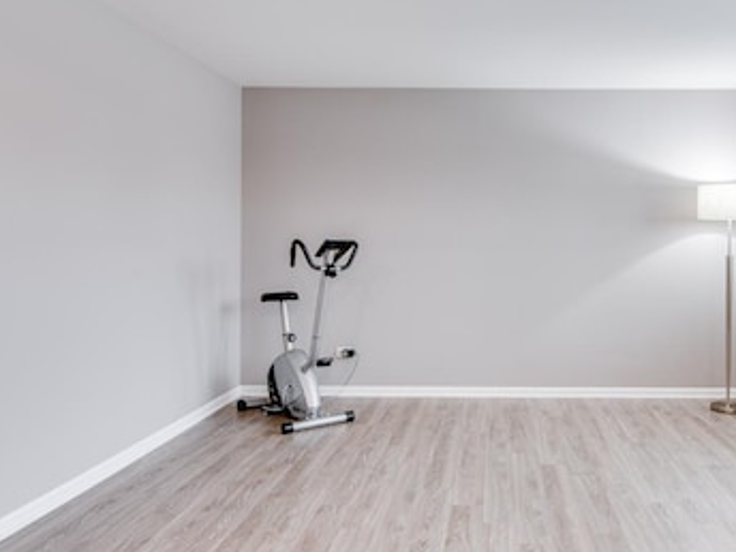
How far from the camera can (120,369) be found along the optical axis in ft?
13.2

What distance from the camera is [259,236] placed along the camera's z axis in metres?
5.56

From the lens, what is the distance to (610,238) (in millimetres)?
4955

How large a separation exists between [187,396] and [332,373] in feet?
3.78

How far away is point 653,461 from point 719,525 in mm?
862

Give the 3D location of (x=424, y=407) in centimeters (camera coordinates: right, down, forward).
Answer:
(46, 101, 500)

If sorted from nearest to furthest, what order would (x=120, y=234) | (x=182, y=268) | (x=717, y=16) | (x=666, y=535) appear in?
(x=666, y=535) → (x=717, y=16) → (x=120, y=234) → (x=182, y=268)

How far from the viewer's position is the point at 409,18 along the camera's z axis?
3576 mm

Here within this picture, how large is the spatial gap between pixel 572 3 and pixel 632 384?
3160 millimetres

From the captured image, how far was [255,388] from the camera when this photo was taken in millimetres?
5630

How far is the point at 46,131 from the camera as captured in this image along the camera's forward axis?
3349 millimetres

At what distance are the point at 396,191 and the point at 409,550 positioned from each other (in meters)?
3.15

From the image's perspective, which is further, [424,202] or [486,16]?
[424,202]

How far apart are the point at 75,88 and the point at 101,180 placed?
49cm

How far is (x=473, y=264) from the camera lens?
5210 mm

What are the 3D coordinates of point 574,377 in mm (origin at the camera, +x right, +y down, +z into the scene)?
(1706, 838, 5085)

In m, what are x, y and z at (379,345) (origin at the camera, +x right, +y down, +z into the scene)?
(0.13, 0.56, 5.38)

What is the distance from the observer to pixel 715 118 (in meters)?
4.75

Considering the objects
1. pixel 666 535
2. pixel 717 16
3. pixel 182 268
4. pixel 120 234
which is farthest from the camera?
pixel 182 268

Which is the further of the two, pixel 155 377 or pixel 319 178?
pixel 319 178

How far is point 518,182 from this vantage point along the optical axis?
5098 millimetres

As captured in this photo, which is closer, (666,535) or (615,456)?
(666,535)

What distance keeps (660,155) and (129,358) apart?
4.07 metres
